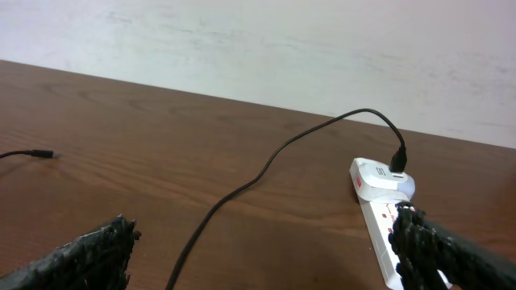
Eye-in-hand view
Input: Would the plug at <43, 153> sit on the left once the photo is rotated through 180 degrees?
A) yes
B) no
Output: B
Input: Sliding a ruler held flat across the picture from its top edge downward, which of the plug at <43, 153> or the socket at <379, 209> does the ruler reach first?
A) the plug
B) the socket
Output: A
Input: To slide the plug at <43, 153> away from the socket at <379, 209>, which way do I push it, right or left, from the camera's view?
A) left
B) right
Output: A
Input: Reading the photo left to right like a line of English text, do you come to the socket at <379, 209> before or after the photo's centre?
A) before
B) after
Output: B
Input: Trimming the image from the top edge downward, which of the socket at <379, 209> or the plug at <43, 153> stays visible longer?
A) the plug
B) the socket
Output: B
